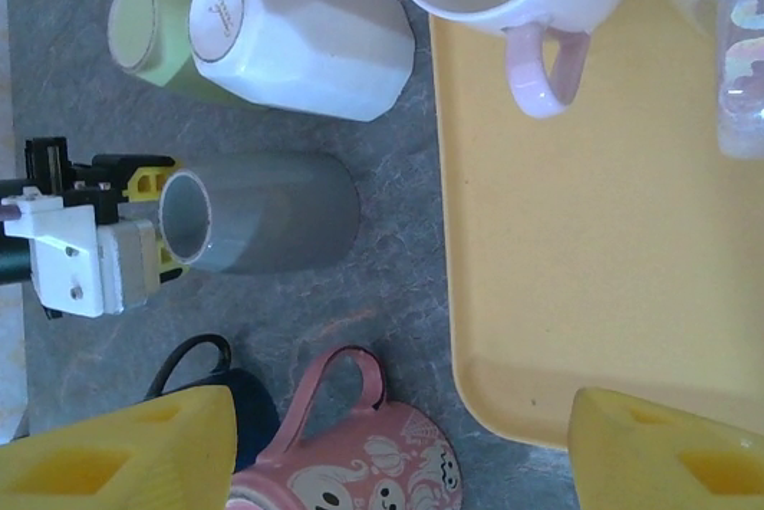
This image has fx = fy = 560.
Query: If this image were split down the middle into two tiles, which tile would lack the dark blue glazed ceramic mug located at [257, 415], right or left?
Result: right
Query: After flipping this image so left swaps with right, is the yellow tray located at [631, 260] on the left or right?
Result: left
